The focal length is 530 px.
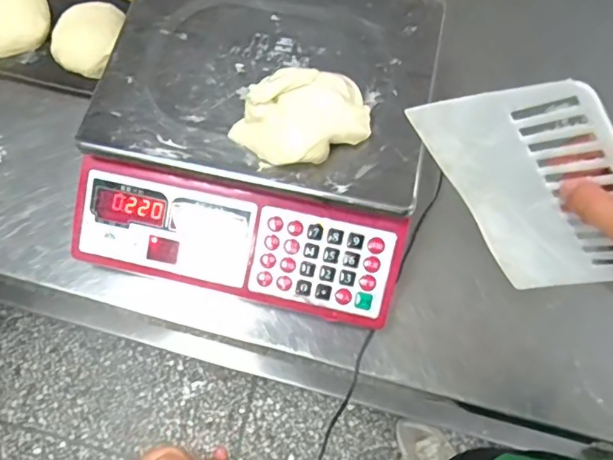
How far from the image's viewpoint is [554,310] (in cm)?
51.7

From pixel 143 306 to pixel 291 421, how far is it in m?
0.783

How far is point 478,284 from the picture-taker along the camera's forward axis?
0.519 metres

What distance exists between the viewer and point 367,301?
1.537 ft

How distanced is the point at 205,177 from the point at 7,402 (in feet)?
3.491

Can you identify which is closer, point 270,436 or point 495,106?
point 495,106

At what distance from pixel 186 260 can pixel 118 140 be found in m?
0.122

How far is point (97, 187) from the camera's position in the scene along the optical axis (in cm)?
47.3

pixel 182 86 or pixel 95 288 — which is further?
pixel 95 288

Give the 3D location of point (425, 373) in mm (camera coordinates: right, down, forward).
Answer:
(108, 130, 488)

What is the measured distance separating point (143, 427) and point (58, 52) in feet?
2.888

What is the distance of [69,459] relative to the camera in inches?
45.77

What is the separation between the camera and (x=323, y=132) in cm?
42.4

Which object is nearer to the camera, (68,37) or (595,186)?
(595,186)

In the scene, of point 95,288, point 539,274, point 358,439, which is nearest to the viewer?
point 539,274

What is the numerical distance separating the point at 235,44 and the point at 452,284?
0.306 m

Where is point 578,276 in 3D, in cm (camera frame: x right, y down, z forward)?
(19.2, 3.3, 38.5)

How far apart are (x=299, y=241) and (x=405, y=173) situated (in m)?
0.108

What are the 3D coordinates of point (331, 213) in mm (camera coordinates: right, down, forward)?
(21, -14, 457)

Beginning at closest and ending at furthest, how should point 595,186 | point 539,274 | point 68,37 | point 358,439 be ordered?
point 595,186
point 539,274
point 68,37
point 358,439

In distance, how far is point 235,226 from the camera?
47.1 centimetres

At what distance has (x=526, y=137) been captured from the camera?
1.077ft

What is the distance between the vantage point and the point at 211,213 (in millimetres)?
473
